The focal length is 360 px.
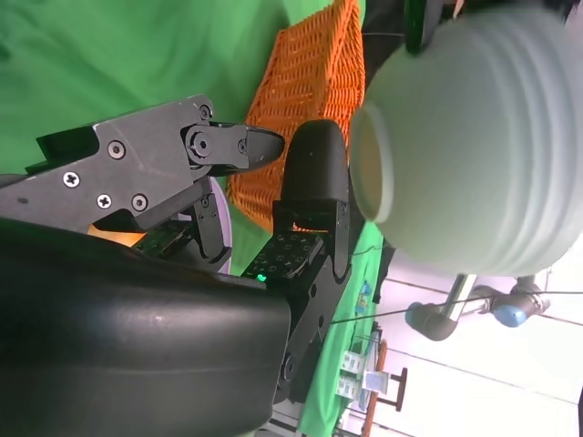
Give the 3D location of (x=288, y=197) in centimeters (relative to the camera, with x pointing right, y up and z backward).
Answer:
(-0.3, 0.9, -15.7)

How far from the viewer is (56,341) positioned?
2.25 inches

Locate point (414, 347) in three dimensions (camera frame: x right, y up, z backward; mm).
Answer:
(647, -711, -1925)

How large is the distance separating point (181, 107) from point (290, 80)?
0.275m

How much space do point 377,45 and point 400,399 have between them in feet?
3.545

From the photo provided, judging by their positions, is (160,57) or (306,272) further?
(160,57)

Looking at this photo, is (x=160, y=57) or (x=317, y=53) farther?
(x=317, y=53)

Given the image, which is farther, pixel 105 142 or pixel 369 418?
pixel 369 418

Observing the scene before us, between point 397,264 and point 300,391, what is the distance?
1.285 metres

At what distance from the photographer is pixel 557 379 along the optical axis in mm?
1711

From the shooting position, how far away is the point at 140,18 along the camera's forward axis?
0.226 metres

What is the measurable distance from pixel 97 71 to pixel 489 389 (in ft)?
7.038

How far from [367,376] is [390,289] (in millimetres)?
1159

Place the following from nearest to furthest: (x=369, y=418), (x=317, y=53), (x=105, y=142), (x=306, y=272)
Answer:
1. (x=105, y=142)
2. (x=306, y=272)
3. (x=317, y=53)
4. (x=369, y=418)

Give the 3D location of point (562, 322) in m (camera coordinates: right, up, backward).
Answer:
(1.312, -0.519, -1.722)

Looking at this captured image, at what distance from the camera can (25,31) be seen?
161mm

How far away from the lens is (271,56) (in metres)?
0.408

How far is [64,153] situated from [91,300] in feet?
0.176

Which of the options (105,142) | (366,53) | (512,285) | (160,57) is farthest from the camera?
(512,285)

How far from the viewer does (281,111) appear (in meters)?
0.348

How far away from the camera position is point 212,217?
0.176m

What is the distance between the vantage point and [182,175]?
0.111 meters

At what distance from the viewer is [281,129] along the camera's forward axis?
13.27 inches
